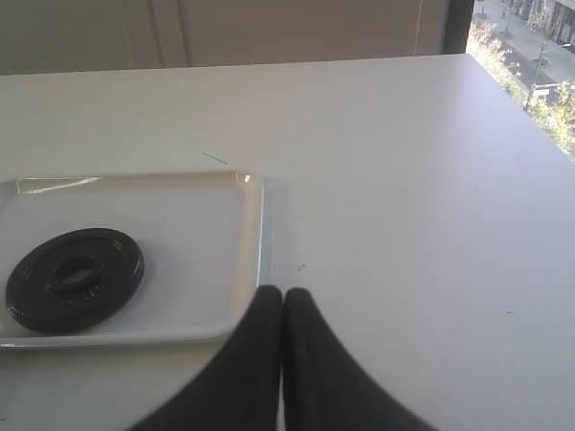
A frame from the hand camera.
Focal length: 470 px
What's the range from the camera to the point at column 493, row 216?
About 0.410 m.
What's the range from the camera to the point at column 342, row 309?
About 0.336 m.
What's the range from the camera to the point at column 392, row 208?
About 0.425 m.
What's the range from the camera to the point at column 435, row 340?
About 0.313 m.
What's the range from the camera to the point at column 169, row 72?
About 0.722 m.
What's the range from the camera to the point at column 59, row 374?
About 0.303 m.
